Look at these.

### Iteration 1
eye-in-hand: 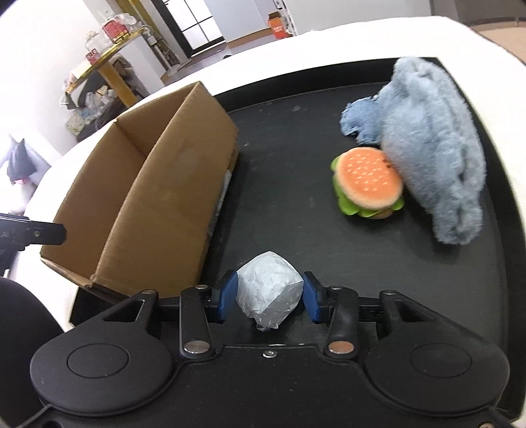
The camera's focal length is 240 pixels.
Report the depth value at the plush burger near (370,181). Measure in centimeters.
about 15.9 centimeters

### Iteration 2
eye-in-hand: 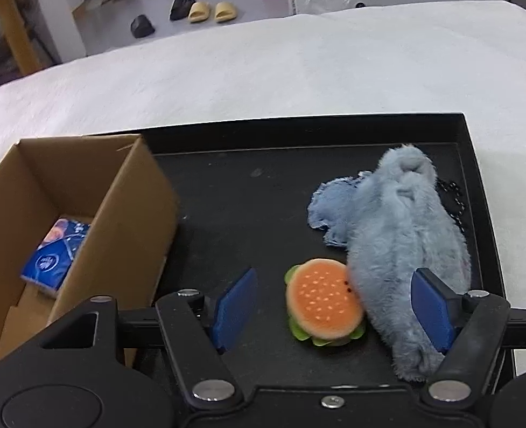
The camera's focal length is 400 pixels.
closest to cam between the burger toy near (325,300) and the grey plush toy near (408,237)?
the grey plush toy
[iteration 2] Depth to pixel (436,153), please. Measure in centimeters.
about 33.5 centimeters
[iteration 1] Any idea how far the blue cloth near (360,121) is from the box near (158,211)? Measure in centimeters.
about 19.4 centimeters
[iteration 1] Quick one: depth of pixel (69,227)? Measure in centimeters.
about 20.3 centimeters
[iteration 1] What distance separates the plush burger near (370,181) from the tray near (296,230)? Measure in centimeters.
about 7.0 centimeters
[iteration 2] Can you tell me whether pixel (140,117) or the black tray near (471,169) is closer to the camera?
the black tray near (471,169)
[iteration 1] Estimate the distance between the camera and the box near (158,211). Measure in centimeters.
about 15.2 centimeters
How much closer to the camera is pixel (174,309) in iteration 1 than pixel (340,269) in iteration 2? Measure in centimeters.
17.1 centimeters
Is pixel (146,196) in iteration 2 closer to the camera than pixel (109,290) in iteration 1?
no
